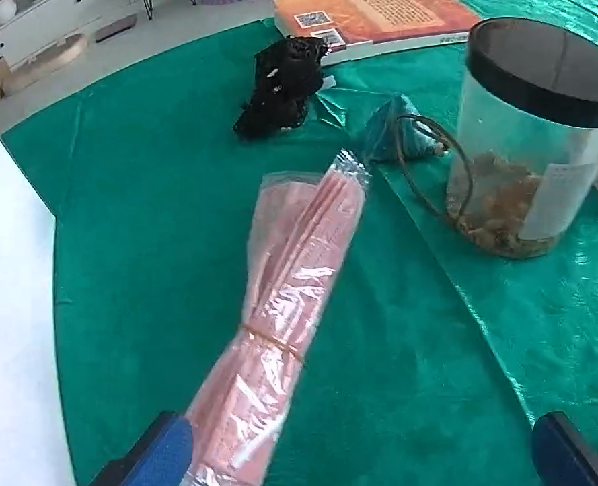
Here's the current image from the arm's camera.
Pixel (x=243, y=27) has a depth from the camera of 48.0 centimetres.
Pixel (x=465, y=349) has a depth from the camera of 19.7 centimetres.
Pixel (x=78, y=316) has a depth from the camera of 25.3 centimetres.
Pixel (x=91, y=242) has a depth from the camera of 29.1 centimetres.
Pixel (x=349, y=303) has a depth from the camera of 22.6 centimetres.
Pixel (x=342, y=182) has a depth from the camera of 24.0 centimetres.
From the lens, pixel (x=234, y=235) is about 26.9 centimetres away.
